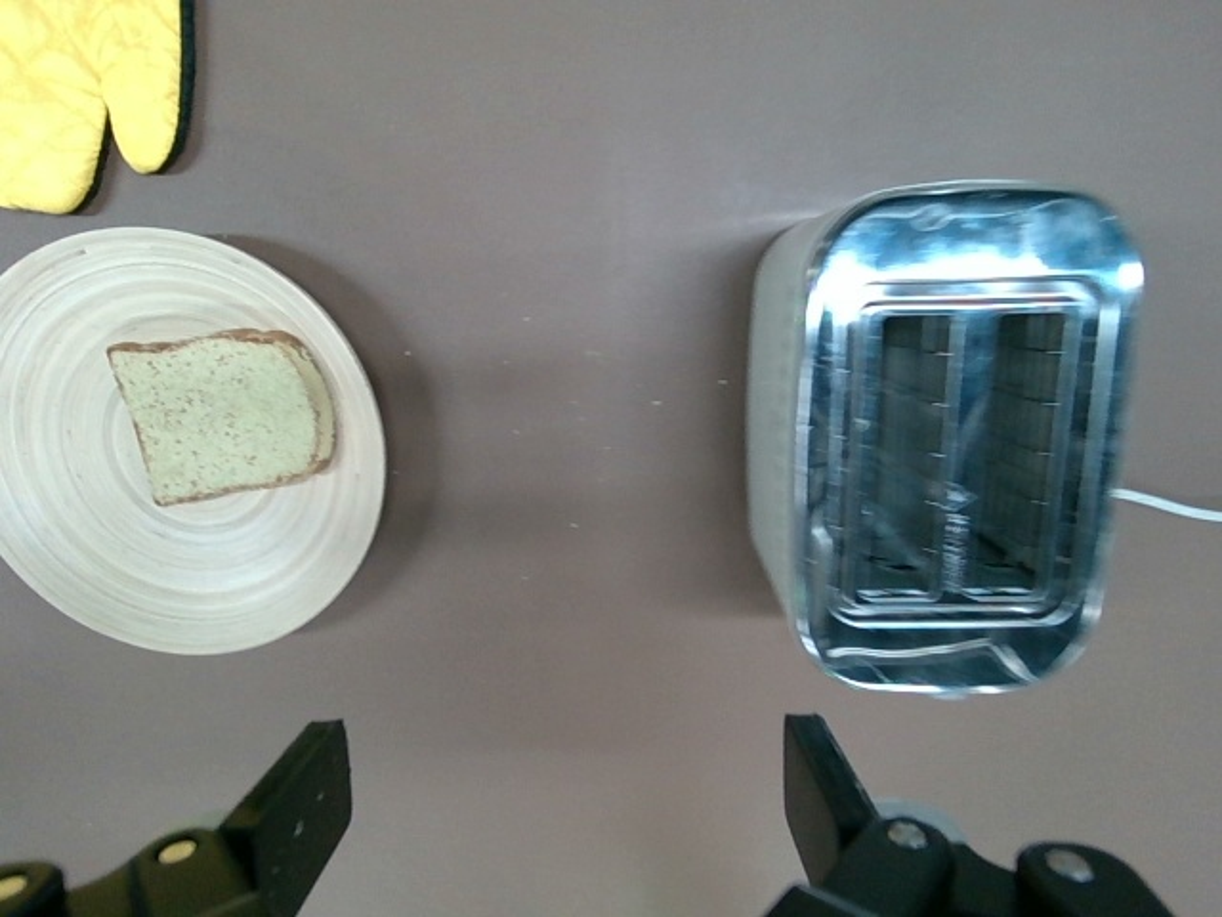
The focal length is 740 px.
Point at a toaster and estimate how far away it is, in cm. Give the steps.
Position in the image: (955, 440)
Endpoints: (908, 687), (959, 182)
Size in pixels = √((959 - 908)² + (687 - 182)²) = 508 px
True size ≈ 24.1 cm
Distance = focal length · true size / size in pixels = 740 · 24.1 / 508 = 35.1 cm
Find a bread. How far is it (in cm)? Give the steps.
Position in the image: (218, 415)
Endpoints: (213, 334), (242, 492)
Size in pixels = √((242 - 213)² + (492 - 334)²) = 161 px
True size ≈ 11.1 cm
Distance = focal length · true size / size in pixels = 740 · 11.1 / 161 = 51.0 cm
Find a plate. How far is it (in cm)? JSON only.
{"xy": [115, 554], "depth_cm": 55.3}
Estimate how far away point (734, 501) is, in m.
0.541
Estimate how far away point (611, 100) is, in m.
0.484
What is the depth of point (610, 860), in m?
0.615
